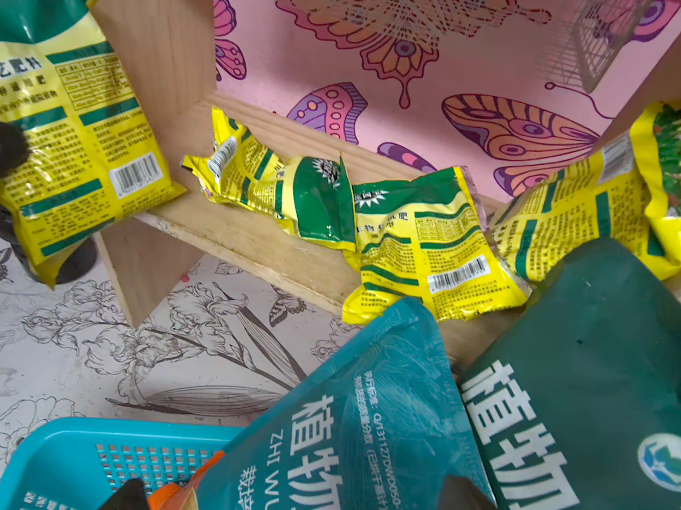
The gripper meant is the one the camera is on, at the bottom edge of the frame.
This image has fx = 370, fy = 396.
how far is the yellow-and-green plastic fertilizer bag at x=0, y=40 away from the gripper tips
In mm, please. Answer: It measures 244 millimetres.
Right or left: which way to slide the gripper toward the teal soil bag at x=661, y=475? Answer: Right!
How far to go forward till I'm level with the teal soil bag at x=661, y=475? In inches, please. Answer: Around 1.4 inches to go.
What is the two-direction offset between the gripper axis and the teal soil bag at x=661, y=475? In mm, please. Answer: Shift 139 millimetres right and 35 millimetres down.
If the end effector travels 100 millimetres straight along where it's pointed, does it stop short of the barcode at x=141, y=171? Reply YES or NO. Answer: YES
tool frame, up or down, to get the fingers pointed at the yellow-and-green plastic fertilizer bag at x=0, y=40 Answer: The gripper should go up.
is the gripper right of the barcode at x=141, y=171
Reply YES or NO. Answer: YES
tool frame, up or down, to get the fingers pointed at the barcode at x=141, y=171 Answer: The gripper should go up.
